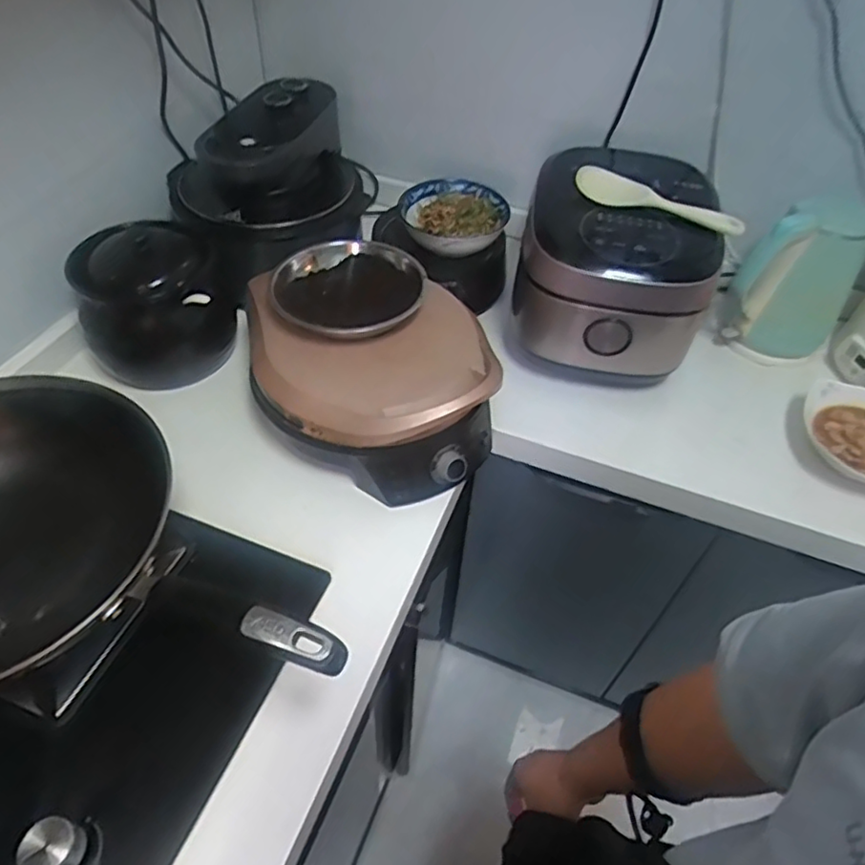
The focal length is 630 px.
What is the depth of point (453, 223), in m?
0.96
